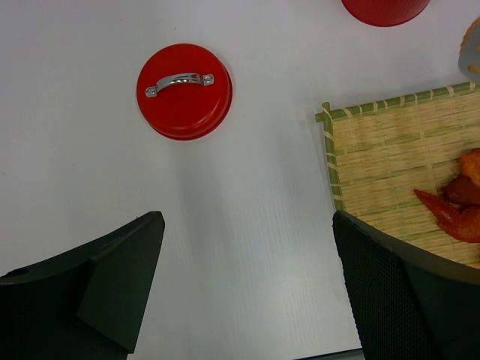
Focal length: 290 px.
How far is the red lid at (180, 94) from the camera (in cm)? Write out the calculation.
Physical size ≈ 10.5 cm
Edge pixels: (150, 125), (217, 58)
Size in the image = √((217 - 150)² + (125 - 58)²) = 95 px
Depth = focal length · physical size / size in the image = 290 · 10.5 / 95 = 32.1 cm
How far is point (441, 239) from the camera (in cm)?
29.9
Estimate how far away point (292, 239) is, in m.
0.319
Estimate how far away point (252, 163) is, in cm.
32.9
